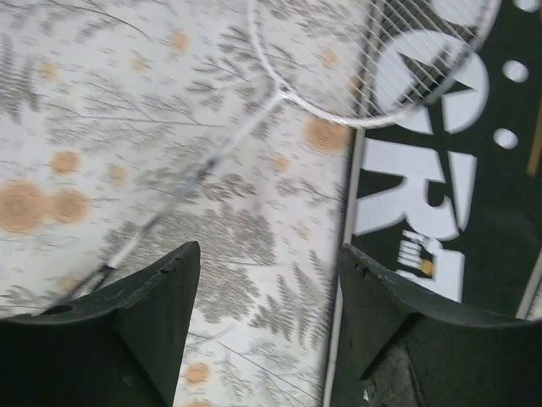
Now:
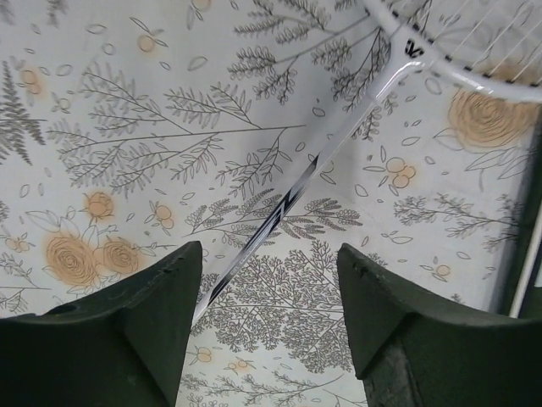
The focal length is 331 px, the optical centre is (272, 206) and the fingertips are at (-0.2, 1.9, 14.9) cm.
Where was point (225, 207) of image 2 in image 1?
[164, 173]
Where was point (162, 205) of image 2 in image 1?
[117, 167]
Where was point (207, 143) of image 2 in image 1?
[161, 128]
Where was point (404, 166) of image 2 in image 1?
[280, 158]
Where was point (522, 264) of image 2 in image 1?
[344, 229]
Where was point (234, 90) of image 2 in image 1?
[185, 99]
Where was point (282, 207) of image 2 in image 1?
[201, 175]
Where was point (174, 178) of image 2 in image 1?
[131, 148]
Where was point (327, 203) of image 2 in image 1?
[234, 177]
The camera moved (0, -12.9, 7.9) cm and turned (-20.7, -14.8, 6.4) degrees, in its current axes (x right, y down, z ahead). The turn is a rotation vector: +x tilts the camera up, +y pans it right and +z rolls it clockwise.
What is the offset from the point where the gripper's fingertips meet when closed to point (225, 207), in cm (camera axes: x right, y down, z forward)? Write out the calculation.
Match in image 1: (164, 173)
Lens distortion: small
Corrected for the turn = (164, 173) rotated by (20.7, 14.8, -6.4) degrees = (238, 55)
Shift in y = 55 − 207 = -152 px
Pixels from centre = 55 − 206 = -151 px
Depth = (focal length × move down − pixels from centre × move ahead) / shift = (331 × (-12.9) − (-151) × 7.9) / (-152) = (-4269.9 − (-1192.9)) / (-152) = -3077 / (-152) = 20.2 cm
Right of the camera = (x − centre x) × depth / focal length = (225 − 272) × 20.2 / 331 = -2.9 cm
Down from the camera = (y − centre y) × depth / focal length = (207 − 206) × 20.2 / 331 = 0.1 cm
From the fingertips = (right, down, depth) − fingertips = (-2.9, 0.1, 20.2) − (-0.2, 1.9, 14.9) = (-2.7, -1.8, 5.3) cm
Is that point where the fingertips would close? no
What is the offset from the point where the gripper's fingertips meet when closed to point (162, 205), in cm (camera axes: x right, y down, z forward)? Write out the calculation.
Match in image 1: (117, 167)
Lens distortion: small
Corrected for the turn = (117, 167) rotated by (20.7, 14.8, -6.4) degrees = (192, 58)
Shift in y = 58 − 205 = -147 px
Pixels from centre = 58 − 206 = -148 px
Depth = (focal length × move down − pixels from centre × move ahead) / shift = (331 × (-12.9) − (-148) × 7.9) / (-147) = (-4269.9 − (-1169.2)) / (-147) = -3100.7 / (-147) = 21.1 cm
Right of the camera = (x − centre x) × depth / focal length = (162 − 272) × 21.1 / 331 = -7.0 cm
Down from the camera = (y − centre y) × depth / focal length = (205 − 206) × 21.1 / 331 = -0.1 cm
From the fingertips = (right, down, depth) − fingertips = (-7.0, -0.1, 21.1) − (-0.2, 1.9, 14.9) = (-6.8, -2.0, 6.2) cm
Is that point where the fingertips would close? no
